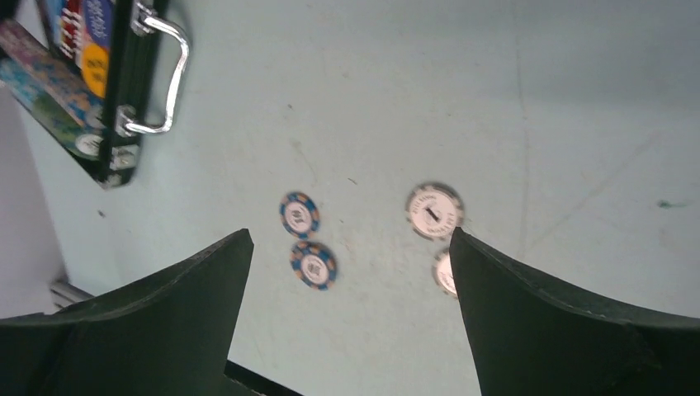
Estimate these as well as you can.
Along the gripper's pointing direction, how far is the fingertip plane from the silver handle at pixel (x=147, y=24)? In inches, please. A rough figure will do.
8 in
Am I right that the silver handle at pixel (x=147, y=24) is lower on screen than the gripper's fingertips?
no
